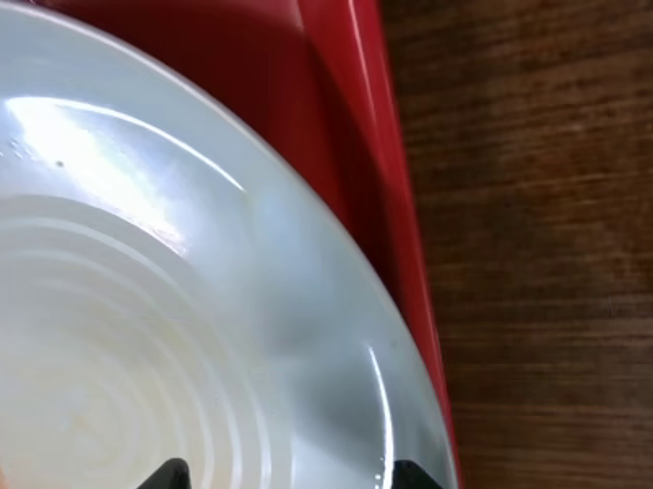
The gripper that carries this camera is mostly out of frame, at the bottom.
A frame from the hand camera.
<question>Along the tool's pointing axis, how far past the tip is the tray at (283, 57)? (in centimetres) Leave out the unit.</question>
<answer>3</answer>
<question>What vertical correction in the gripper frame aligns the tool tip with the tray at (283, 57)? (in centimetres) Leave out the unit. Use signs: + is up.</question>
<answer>7</answer>
